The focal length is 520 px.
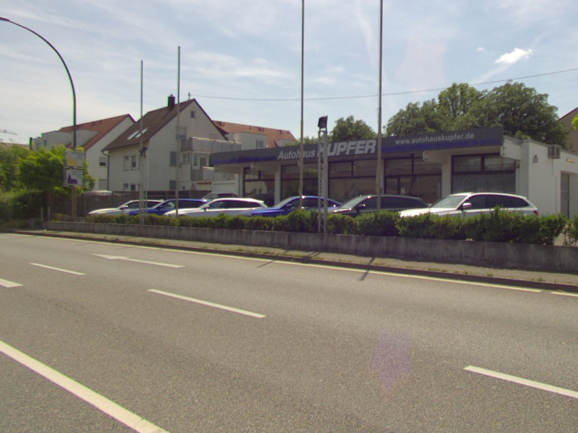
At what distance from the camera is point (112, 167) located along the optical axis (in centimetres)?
5865

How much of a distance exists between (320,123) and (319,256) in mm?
3460

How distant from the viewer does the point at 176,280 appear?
10.1 m

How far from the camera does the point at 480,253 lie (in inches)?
395

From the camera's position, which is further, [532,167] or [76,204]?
[76,204]

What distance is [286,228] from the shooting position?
49.1 feet

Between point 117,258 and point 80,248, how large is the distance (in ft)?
14.8

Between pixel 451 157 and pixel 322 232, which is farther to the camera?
pixel 451 157

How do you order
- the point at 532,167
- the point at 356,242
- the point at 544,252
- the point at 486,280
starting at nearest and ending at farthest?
1. the point at 486,280
2. the point at 544,252
3. the point at 356,242
4. the point at 532,167

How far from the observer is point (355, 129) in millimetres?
58909

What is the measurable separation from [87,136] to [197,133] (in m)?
23.9

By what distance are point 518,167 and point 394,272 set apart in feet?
48.0

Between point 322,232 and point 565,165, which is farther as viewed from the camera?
point 565,165

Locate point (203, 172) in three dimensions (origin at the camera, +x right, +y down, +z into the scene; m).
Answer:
(-7.93, -4.11, 49.82)

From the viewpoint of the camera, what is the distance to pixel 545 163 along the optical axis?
22.8 meters

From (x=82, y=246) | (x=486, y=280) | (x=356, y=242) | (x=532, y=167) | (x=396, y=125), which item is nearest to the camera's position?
(x=486, y=280)

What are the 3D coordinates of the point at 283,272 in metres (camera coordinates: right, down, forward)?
(-0.10, 1.12, 10.77)

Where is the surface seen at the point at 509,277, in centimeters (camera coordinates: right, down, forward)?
(369, 99, 834)

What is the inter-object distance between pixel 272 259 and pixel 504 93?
3919 cm

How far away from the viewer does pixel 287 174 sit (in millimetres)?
32958

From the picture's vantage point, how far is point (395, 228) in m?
12.2

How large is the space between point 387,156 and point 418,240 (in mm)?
14354

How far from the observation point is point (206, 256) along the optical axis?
47.4 feet
